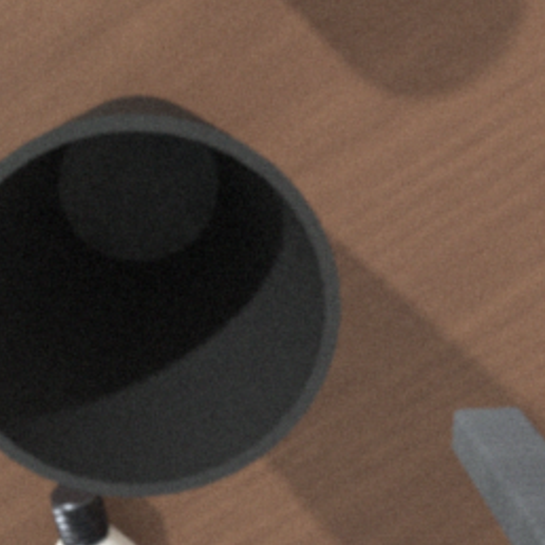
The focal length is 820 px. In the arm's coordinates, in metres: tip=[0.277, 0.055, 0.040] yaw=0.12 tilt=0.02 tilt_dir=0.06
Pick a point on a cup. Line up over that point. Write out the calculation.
Cup: pixel (134, 303)
Going straight down, the gripper lands at: (127, 196)
Offset right in the picture ~ 0.001 m
Offset up in the picture ~ -0.024 m
Picture right, in the arm's axes = (cos(yaw), sin(yaw)) = (cos(0.12), sin(0.12)) = (0.993, 0.120)
Picture up, in the arm's axes = (-sin(yaw), cos(yaw)) = (-0.120, 0.993)
Move = offset right * picture right + offset up * picture up = 0.001 * (0.993, 0.120) + (-0.024) * (-0.120, 0.993) = (0.004, -0.024) m
New position = tip + move = (0.277, 0.055) + (0.004, -0.024) = (0.281, 0.031) m
Distance to move = sqrt(0.004**2 + (-0.024)**2) = 0.024 m
Lined up before moving (within 0.02 m)? 0.024 >= 0.02, so no
